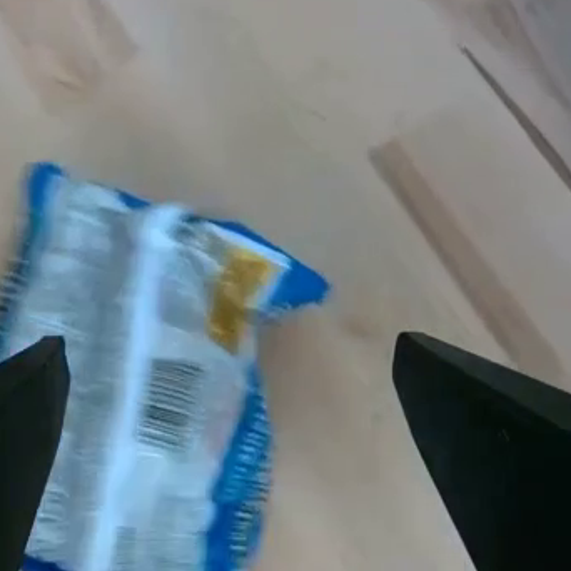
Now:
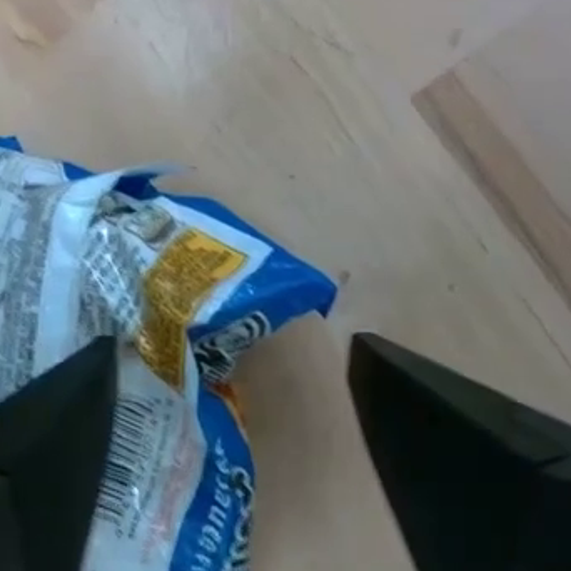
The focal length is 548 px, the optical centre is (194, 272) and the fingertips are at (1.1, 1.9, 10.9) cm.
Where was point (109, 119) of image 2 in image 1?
[139, 152]
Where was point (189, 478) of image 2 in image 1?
[232, 416]
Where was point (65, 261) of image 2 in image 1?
[154, 269]
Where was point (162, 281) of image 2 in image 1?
[228, 282]
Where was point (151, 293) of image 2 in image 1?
[220, 290]
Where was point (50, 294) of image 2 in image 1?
[139, 292]
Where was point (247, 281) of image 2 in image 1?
[281, 281]
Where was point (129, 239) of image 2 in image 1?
[196, 253]
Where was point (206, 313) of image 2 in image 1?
[257, 302]
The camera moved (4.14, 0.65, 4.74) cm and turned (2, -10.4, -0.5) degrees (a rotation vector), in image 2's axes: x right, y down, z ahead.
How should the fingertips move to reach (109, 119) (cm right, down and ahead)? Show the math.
Same point in image 1: (139, 152)
Lens distortion: small
Without the rotation = (139, 152) rotated by (-2, 10.4, 0.5) degrees = (240, 172)
Parallax in x = 240 − 109 = 131 px
Pixels from centre = 240 − 194 = 46 px
Depth = (focal length × move right − pixels from centre × move ahead) / parallax = (548 × 4.14 − 46 × 4.74) / 131 = (2268.72 − 218.04) / 131 = 2050.68 / 131 = 15.7 cm
Right of the camera = (x − centre x) × depth / focal length = (109 − 194) × 15.7 / 548 = -2.4 cm
Down from the camera = (y − centre y) × depth / focal length = (119 − 272) × 15.7 / 548 = -4.4 cm
From the fingertips = (right, down, depth) − fingertips = (-2.4, -4.4, 15.7) − (1.1, 1.9, 10.9) = (-3.5, -6.3, 4.8) cm
Between the fingers? no
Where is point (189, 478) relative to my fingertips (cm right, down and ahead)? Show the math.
Same point in image 1: (232, 416)
Lens distortion: small
Without the rotation = (232, 416) rotated by (-2, 10.4, 0.5) degrees = (334, 442)
Parallax in x = 334 − 189 = 145 px
Pixels from centre = 334 − 194 = 140 px
Depth = (focal length × move right − pixels from centre × move ahead) / parallax = (548 × 4.14 − 140 × 4.74) / 145 = (2268.72 − 663.6) / 145 = 1605.12 / 145 = 11.1 cm
Right of the camera = (x − centre x) × depth / focal length = (189 − 194) × 11.1 / 548 = -0.1 cm
Down from the camera = (y − centre y) × depth / focal length = (478 − 272) × 11.1 / 548 = 4.2 cm
From the fingertips = (right, down, depth) − fingertips = (-0.1, 4.2, 11.1) − (1.1, 1.9, 10.9) = (-1.2, 2.3, 0.2) cm
Between the fingers? no
